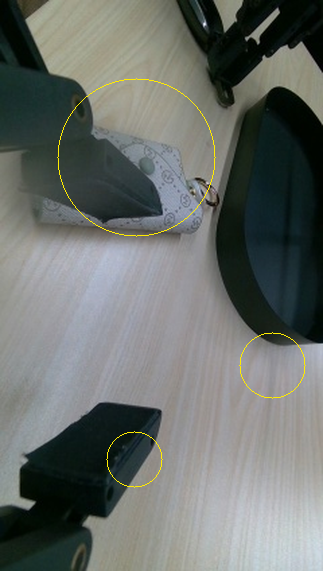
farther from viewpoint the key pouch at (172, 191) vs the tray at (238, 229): The tray.
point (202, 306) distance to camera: 214mm.
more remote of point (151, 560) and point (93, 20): Point (93, 20).
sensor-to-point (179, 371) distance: 189mm.
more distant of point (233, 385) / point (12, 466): Point (233, 385).
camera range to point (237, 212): 229mm.
